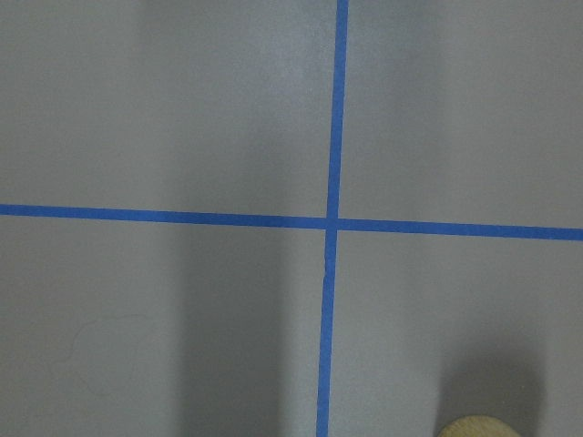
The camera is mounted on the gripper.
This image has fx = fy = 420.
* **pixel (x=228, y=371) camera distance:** 14.4 inches
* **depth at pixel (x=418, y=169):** 14.1 inches
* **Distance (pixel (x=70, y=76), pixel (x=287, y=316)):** 11.7 inches
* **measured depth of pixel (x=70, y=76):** 15.3 inches
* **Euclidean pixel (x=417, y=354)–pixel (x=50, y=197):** 14.0 inches
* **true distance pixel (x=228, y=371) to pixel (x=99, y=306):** 5.1 inches
